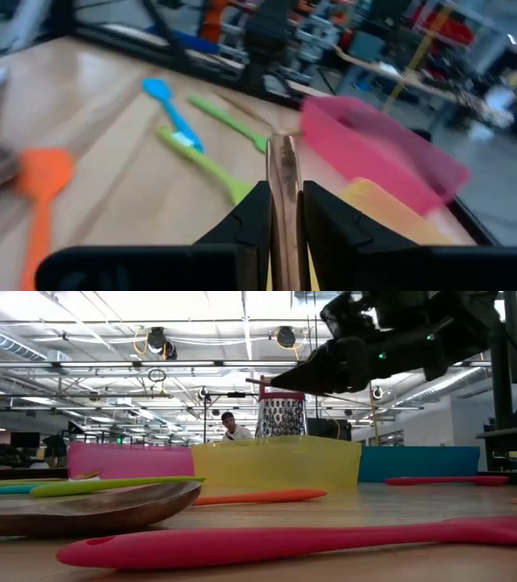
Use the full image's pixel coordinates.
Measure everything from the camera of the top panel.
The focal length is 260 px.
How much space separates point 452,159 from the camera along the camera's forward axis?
0.45 m

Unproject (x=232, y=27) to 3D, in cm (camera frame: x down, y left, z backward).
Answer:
(-87.6, 20.6, -190.5)

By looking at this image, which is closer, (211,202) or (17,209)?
(17,209)

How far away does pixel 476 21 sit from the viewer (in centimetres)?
336.7

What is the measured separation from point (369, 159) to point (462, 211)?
203mm

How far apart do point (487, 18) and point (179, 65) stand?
174.56 inches

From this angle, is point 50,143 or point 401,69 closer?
point 50,143

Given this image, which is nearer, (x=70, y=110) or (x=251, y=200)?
(x=251, y=200)

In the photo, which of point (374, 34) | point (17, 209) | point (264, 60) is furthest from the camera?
point (374, 34)

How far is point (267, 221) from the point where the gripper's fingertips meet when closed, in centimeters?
3.8

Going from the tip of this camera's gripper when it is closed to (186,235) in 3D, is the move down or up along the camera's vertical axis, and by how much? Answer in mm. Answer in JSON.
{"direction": "down", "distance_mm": 63}

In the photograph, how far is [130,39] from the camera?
526 millimetres

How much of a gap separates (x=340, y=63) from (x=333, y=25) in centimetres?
34.3

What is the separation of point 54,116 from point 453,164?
1.962ft

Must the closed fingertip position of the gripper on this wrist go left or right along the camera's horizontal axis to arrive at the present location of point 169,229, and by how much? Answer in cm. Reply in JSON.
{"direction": "left", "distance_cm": 9.4}

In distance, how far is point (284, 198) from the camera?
8.4cm

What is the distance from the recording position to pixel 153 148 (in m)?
0.32

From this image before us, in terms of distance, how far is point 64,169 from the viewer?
0.25 m

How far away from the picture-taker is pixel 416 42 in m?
2.39

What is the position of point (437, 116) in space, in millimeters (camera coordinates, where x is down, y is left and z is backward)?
(-310, -1775, -2601)

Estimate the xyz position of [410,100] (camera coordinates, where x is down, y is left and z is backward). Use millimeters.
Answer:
(-505, -1602, -2784)

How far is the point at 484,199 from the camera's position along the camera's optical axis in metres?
2.58

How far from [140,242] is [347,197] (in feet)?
0.65

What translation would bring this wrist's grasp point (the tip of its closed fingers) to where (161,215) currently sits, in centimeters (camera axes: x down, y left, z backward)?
(4.7, 10.4, -13.8)

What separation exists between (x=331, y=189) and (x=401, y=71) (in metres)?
2.19

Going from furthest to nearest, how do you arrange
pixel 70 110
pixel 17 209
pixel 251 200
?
pixel 70 110
pixel 17 209
pixel 251 200

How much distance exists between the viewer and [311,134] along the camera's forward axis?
1.472ft
